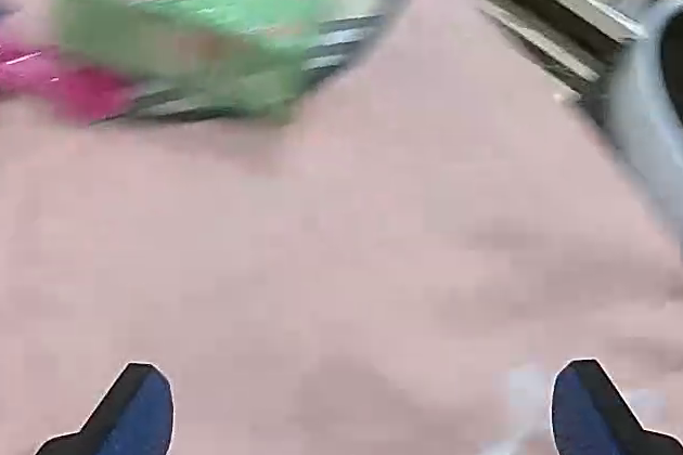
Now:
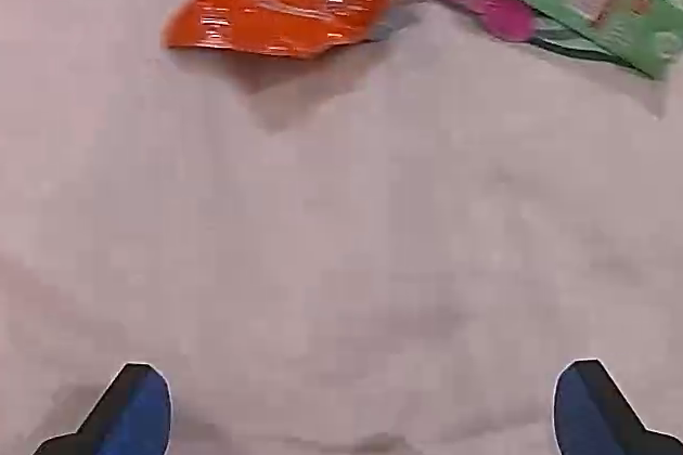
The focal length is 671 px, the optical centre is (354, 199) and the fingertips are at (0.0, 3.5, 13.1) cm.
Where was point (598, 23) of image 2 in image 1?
[191, 77]
